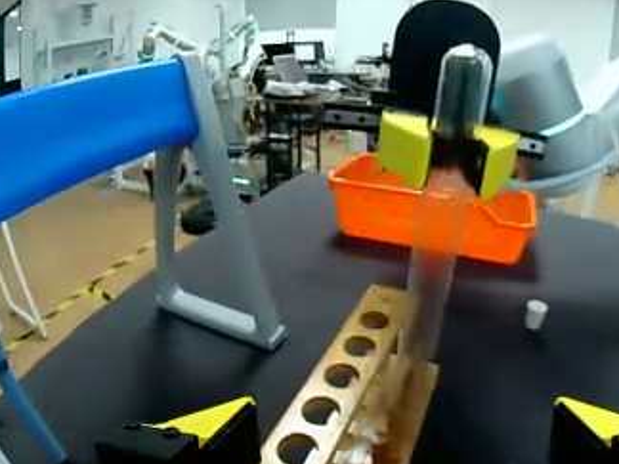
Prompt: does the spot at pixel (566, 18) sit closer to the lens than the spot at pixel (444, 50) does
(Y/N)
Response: N

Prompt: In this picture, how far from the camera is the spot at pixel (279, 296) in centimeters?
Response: 46.5

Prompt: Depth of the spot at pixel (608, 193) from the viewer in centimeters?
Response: 303.0

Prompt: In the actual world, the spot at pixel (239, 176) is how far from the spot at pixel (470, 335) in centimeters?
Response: 251.3

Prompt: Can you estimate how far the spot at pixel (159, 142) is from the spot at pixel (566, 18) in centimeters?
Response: 538.0

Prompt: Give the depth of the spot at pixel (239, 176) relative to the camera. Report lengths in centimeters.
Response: 276.1

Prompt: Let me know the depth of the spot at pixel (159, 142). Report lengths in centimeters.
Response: 28.6

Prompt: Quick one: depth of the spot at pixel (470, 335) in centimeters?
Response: 38.2

